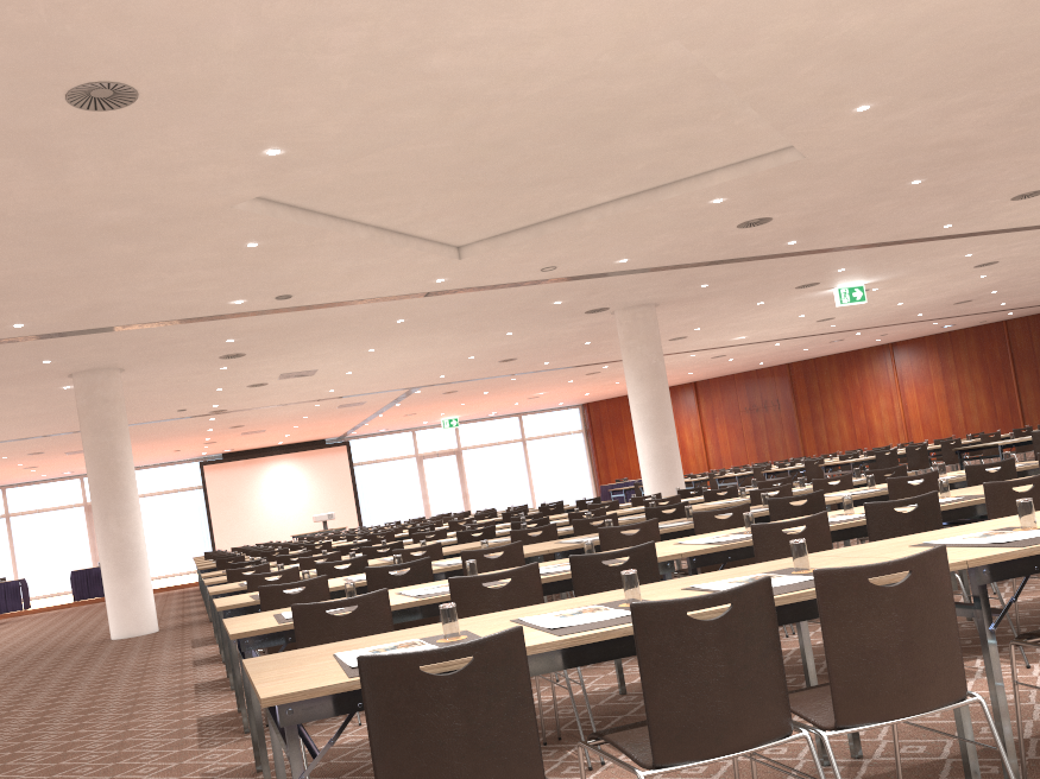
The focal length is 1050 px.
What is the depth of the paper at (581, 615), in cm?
348.8
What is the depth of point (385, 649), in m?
3.337
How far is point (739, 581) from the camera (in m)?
3.645
